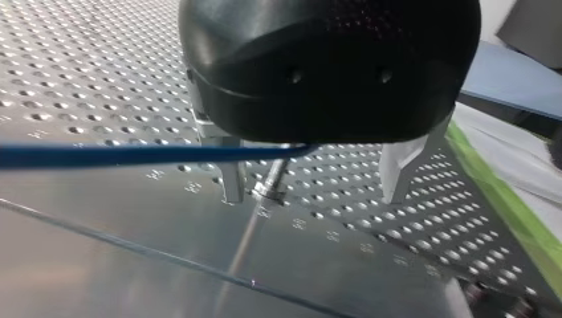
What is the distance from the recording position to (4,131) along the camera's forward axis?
0.192m

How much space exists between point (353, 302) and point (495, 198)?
249 mm

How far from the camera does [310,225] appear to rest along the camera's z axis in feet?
0.717

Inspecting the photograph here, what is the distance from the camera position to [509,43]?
1.328m

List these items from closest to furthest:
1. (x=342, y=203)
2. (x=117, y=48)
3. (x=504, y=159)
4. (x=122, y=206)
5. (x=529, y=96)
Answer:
(x=122, y=206) < (x=342, y=203) < (x=117, y=48) < (x=504, y=159) < (x=529, y=96)

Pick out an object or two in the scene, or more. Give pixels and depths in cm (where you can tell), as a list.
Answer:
- thin upright post (271, 190): 23.1 cm
- blue cable (133, 157)

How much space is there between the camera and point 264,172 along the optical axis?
0.821 ft

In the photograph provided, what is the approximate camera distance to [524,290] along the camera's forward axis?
0.243 meters

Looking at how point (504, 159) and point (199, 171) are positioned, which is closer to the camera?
point (199, 171)

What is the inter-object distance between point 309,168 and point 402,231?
0.074 m

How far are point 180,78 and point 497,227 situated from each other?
0.281m

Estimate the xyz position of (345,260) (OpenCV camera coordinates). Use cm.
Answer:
(3.0, 4.5, 20.3)

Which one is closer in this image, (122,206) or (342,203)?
(122,206)

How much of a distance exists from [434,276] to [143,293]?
0.153 m

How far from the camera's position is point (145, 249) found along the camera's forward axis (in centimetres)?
16.1

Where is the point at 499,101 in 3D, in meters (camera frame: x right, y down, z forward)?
(0.440, -0.145, 0.835)

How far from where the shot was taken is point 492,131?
2.198 ft

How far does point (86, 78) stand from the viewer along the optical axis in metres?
0.277
